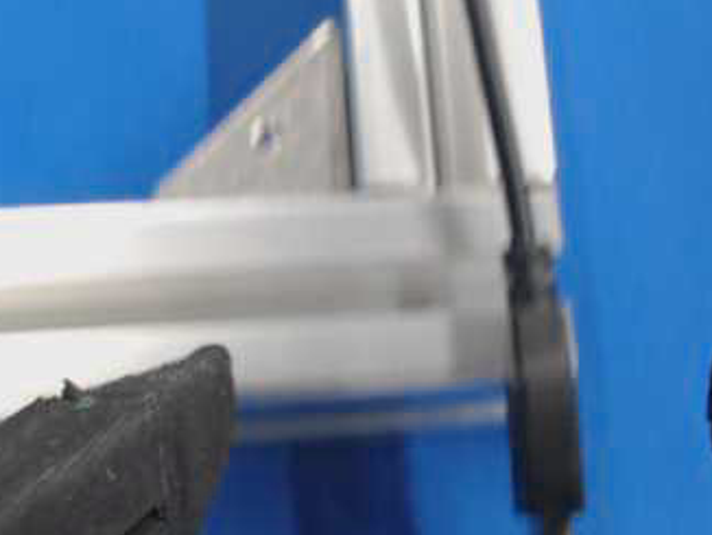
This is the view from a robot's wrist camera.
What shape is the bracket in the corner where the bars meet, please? The bracket is triangular.
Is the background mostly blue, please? Yes, mostly blue
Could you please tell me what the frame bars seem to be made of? Metal, probably aluminum
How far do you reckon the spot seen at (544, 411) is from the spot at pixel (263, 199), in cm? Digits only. 5.2
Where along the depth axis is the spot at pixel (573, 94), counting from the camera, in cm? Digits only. 23.8
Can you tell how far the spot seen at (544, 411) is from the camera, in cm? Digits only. 17.8
